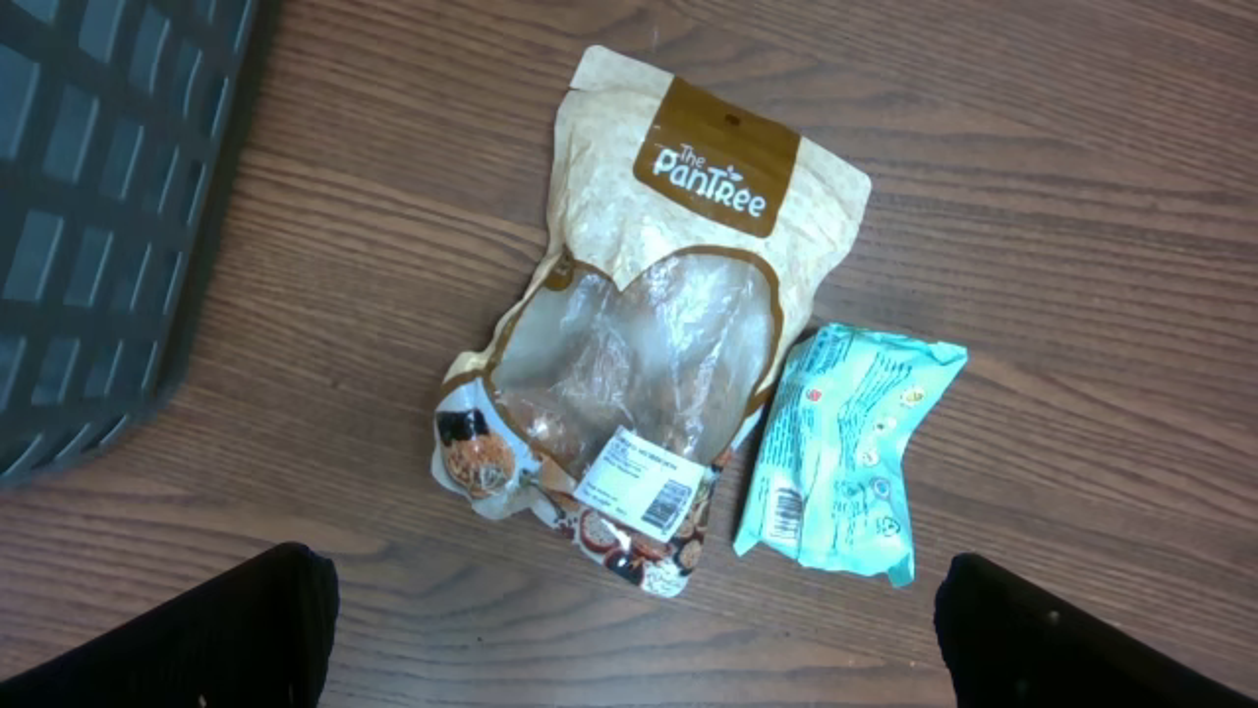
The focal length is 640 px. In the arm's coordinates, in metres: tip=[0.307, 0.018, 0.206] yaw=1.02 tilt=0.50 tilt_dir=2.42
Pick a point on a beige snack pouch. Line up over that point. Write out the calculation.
Beige snack pouch: pixel (596, 415)
Going straight down, the gripper lands at: (588, 448)
Offset right in the picture: about 0.003 m
Offset up in the picture: about 0.015 m
Picture right, in the arm's axes = (cos(yaw), sin(yaw)) = (cos(1.02), sin(1.02)) = (0.523, 0.852)
Picture up, in the arm's axes = (-sin(yaw), cos(yaw)) = (-0.852, 0.523)
Move = offset right * picture right + offset up * picture up = 0.003 * (0.523, 0.852) + 0.015 * (-0.852, 0.523) = (-0.011, 0.010) m
Target = tip + move = (0.307, 0.018) + (-0.011, 0.010) = (0.296, 0.028) m
Length of the move = sqrt((-0.011)^2 + 0.010^2) = 0.015 m
Lined up already (within 0.02 m)? 0.015 < 0.02, so yes
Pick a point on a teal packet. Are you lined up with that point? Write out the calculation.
Teal packet: pixel (867, 380)
Going straight down, the gripper lands at: (588, 448)
Offset right in the picture: about 0.124 m
Offset up in the picture: about 0.031 m
Picture right, in the arm's axes = (cos(yaw), sin(yaw)) = (cos(1.02), sin(1.02)) = (0.523, 0.852)
Picture up, in the arm's axes = (-sin(yaw), cos(yaw)) = (-0.852, 0.523)
Move = offset right * picture right + offset up * picture up = 0.124 * (0.523, 0.852) + 0.031 * (-0.852, 0.523) = (0.038, 0.122) m
Target = tip + move = (0.307, 0.018) + (0.038, 0.122) = (0.345, 0.140) m
Length of the move = sqrt(0.038^2 + 0.122^2) = 0.128 m
Lined up (within 0.02 m)? 0.128 >= 0.02, so no
